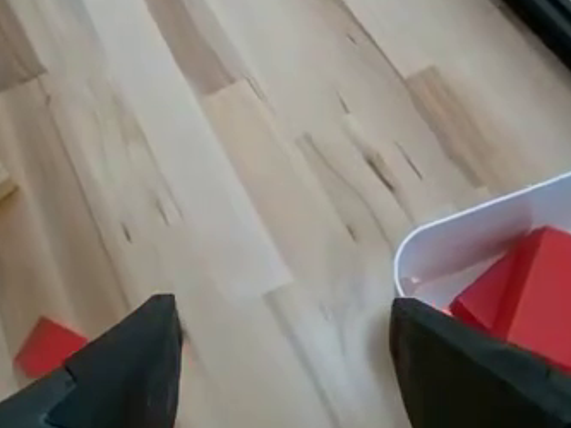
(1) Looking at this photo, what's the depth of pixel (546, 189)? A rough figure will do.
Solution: 266 millimetres.
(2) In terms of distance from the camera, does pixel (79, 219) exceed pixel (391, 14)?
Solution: Nope.
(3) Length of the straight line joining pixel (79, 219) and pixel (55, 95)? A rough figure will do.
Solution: 108 millimetres.
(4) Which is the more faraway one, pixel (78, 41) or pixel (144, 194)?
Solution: Pixel (78, 41).
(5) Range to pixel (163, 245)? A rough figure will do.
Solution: 346 millimetres.
